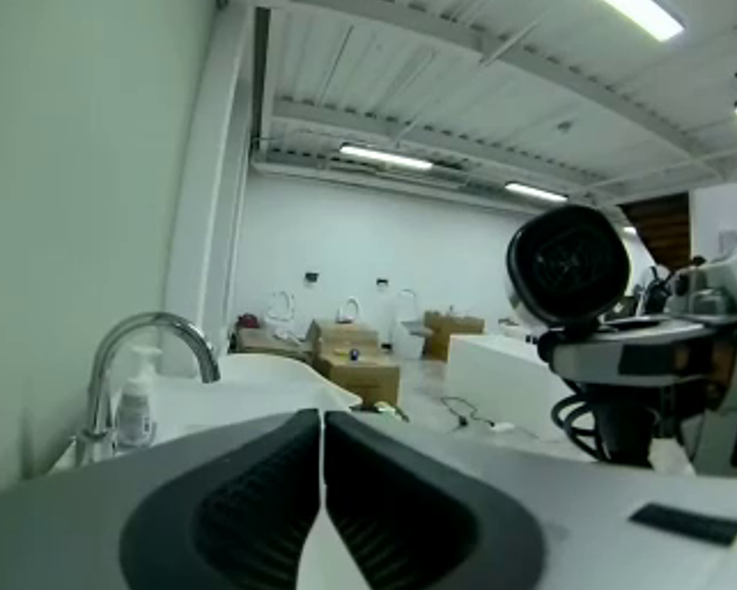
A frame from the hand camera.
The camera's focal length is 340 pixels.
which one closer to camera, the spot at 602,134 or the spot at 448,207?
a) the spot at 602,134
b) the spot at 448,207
a) the spot at 602,134
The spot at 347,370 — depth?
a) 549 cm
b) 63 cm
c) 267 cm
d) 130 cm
c) 267 cm
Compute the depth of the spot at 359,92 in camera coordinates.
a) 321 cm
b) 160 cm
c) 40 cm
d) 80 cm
a) 321 cm
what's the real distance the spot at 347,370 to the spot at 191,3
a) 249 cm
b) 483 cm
a) 249 cm
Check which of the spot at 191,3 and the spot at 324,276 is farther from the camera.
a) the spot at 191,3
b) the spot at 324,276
b) the spot at 324,276
